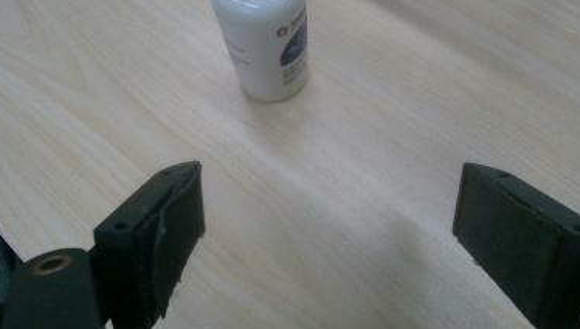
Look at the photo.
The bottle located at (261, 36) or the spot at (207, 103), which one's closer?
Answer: The bottle located at (261, 36)
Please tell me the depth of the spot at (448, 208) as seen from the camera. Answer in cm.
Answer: 12.5 cm
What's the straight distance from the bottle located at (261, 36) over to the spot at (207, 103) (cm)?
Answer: 5.1 cm
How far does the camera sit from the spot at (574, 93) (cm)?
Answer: 13.8 cm
